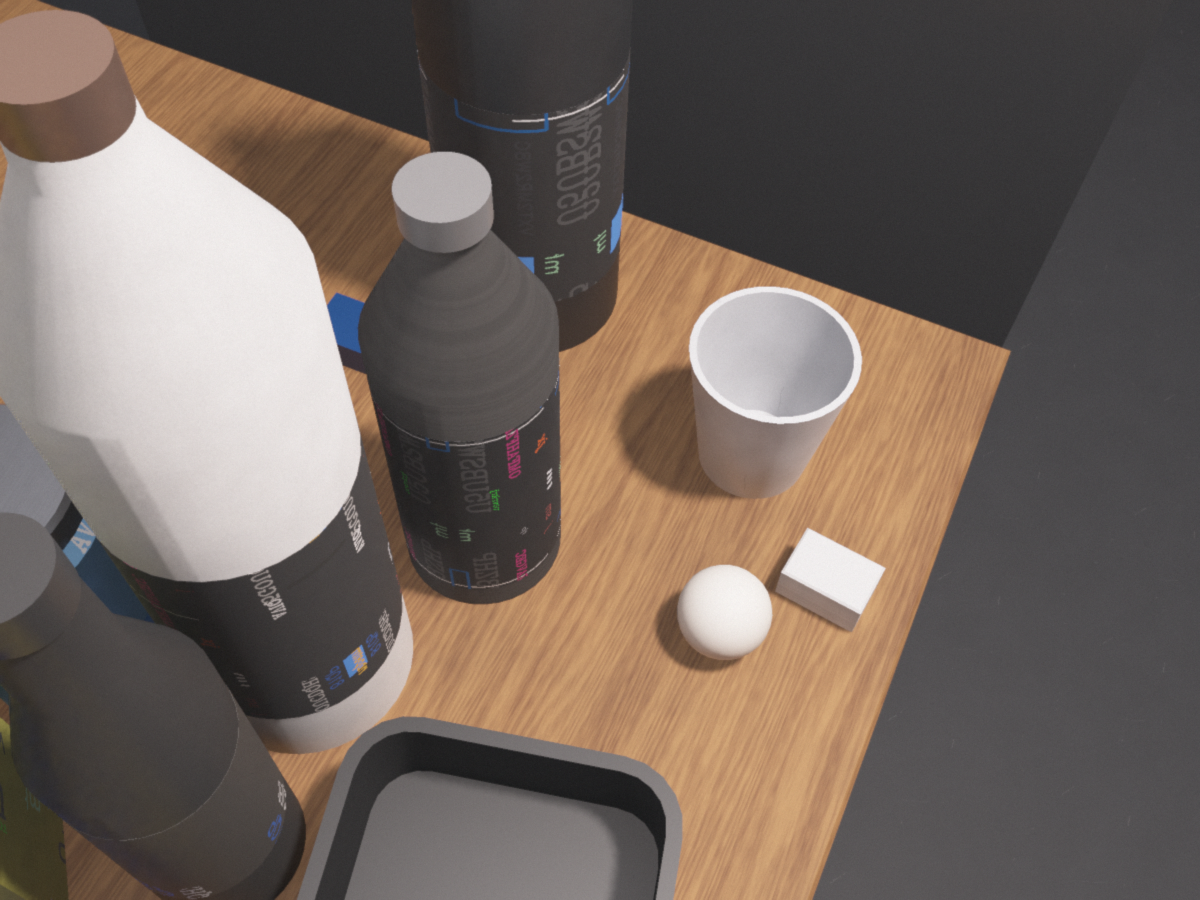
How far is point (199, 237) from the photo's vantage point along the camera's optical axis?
11.13 inches

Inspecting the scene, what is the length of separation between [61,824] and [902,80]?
61.5 centimetres

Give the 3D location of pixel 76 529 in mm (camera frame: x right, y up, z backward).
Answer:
(-170, -26, -390)

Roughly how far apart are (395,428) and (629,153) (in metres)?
0.529

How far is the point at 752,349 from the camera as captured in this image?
0.551 m

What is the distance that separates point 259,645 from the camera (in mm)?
398

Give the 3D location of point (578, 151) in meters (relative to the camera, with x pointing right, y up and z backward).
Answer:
(-0.009, 0.124, -0.496)

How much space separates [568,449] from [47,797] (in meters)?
0.292

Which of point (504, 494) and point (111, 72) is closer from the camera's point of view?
point (111, 72)

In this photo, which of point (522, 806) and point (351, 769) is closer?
point (351, 769)

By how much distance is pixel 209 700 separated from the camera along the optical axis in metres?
0.350

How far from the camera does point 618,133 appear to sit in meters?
0.513

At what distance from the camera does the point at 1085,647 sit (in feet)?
4.396

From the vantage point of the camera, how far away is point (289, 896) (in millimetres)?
457

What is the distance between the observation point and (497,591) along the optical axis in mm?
517

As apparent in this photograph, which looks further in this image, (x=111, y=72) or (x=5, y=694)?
(x=5, y=694)

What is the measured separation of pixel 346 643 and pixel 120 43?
18.74 inches
